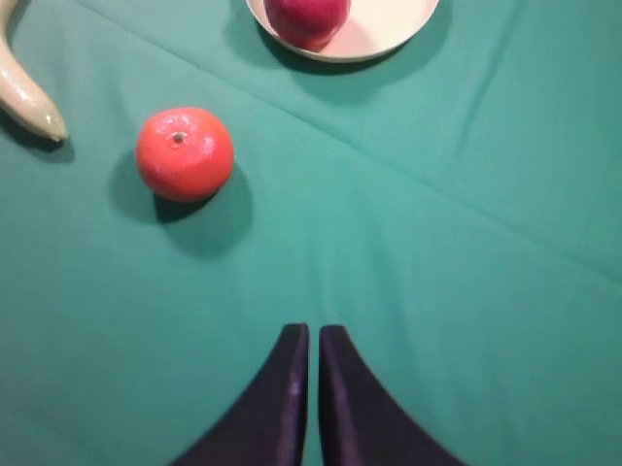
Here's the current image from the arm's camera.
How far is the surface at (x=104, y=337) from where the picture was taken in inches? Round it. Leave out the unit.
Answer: 14
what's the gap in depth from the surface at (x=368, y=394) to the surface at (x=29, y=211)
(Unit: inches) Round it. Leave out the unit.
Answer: 12
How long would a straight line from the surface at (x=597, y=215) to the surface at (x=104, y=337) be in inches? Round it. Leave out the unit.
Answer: 16
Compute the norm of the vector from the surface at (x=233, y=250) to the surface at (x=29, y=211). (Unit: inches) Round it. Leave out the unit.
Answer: 7
